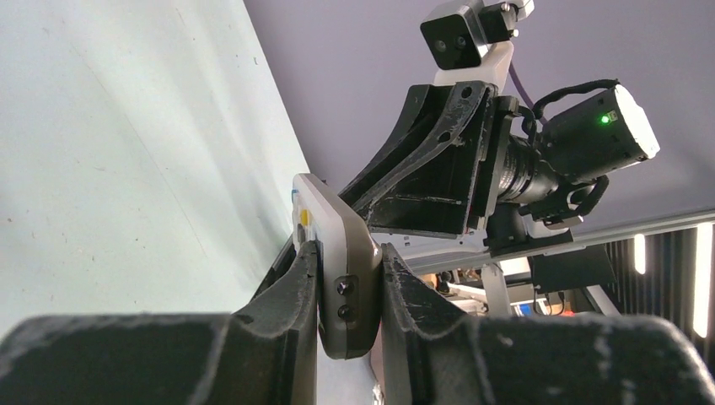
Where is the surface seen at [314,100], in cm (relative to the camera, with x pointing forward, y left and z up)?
(84.7, 10.8, 23.8)

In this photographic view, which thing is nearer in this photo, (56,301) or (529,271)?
(56,301)

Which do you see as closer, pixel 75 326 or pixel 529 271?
pixel 75 326

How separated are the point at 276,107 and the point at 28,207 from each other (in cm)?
53.3

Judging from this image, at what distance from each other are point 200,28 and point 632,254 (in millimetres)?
4429

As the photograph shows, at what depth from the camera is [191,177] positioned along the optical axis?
46.2 centimetres

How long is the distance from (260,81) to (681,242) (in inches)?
143.95

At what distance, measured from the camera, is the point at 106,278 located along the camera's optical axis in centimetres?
32.3

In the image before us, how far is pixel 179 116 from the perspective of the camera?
465 millimetres

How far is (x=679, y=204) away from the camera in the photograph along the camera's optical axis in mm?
841

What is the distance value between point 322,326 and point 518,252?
1.691 feet

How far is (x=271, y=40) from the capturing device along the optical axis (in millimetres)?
800

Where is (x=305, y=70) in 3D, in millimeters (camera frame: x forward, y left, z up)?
(819, 123, 299)

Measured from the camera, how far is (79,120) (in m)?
0.333

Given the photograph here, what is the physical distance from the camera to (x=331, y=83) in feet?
2.702

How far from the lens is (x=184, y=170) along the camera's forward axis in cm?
45.2

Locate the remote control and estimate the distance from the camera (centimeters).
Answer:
(335, 245), 11.0 centimeters
